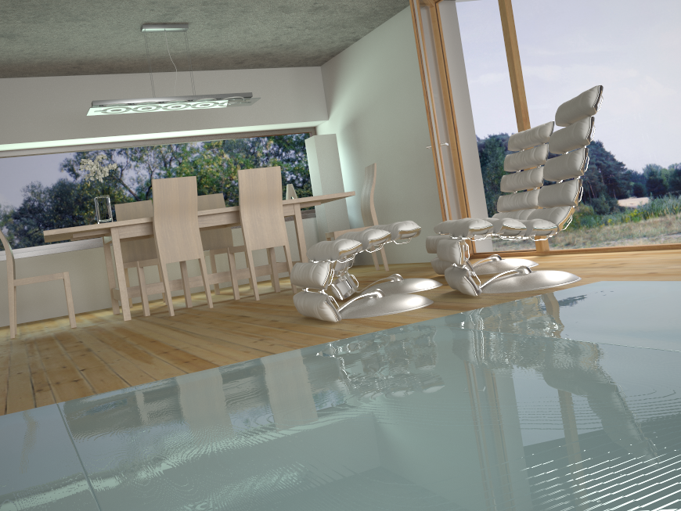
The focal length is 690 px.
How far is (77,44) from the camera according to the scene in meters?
6.11

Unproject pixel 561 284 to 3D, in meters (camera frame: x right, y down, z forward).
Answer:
(1.11, 0.14, 3.53)

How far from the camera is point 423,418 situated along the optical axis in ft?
5.11

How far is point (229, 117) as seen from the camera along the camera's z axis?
7.81 meters

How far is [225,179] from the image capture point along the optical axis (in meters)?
8.22

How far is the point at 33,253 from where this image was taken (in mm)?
6879

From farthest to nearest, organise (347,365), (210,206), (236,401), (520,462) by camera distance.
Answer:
(210,206) → (347,365) → (236,401) → (520,462)

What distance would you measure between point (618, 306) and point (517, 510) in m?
1.82

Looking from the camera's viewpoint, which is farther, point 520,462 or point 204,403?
point 204,403

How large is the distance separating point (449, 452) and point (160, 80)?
693 centimetres

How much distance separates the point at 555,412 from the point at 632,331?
832 mm

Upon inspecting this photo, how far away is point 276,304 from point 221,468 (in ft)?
11.2

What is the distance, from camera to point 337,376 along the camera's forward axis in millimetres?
2139

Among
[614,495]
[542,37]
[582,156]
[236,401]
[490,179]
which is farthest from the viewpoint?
[490,179]

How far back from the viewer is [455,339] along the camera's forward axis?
8.09 feet

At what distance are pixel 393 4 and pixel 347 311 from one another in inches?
154

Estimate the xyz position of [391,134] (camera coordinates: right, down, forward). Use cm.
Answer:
(53, -124, 712)

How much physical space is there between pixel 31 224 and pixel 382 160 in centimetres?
378

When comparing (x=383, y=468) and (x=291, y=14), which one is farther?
(x=291, y=14)

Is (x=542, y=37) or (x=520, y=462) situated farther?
(x=542, y=37)

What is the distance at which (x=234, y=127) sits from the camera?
788cm

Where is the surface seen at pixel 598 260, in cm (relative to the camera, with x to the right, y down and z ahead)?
(166, 3, 450)

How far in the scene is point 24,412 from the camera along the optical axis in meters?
2.28
